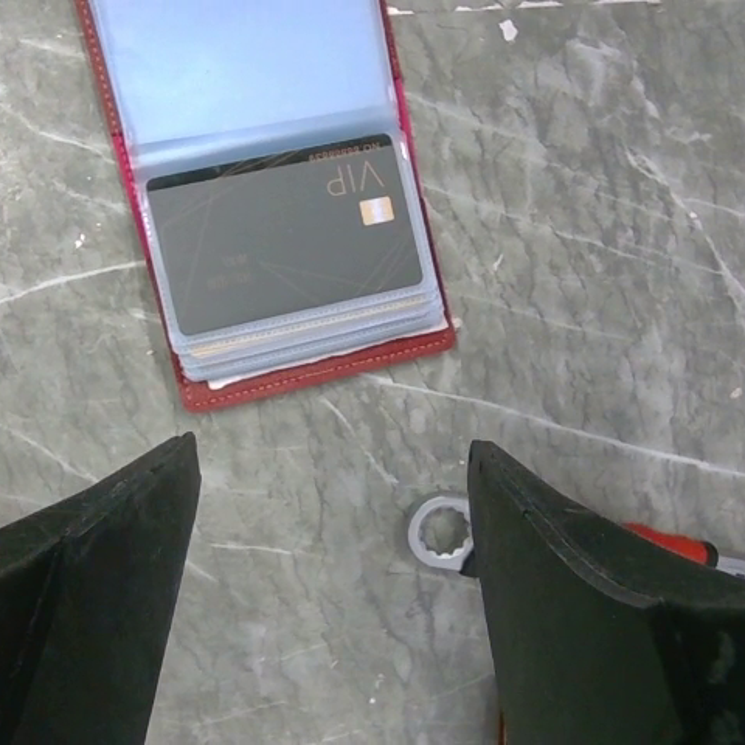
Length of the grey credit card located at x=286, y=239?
around 86 mm
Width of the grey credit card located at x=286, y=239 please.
Just about 53 mm.
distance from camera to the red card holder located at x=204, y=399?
Estimated at 243 mm.
